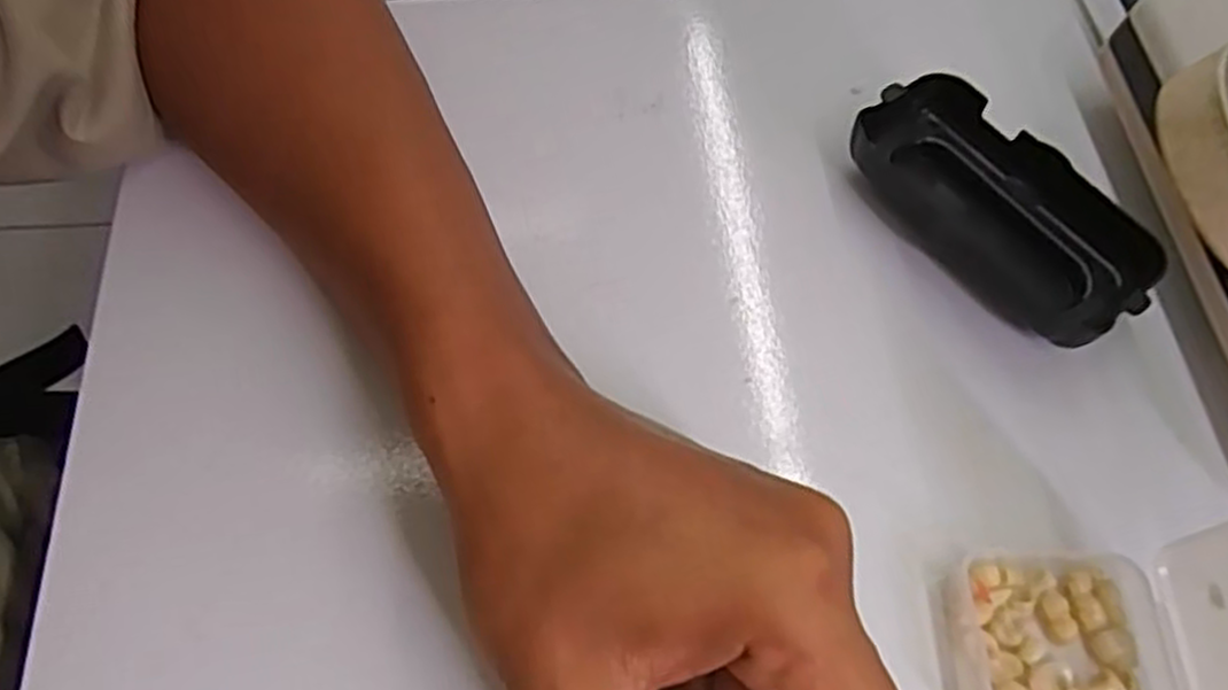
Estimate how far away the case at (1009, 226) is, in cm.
30.8
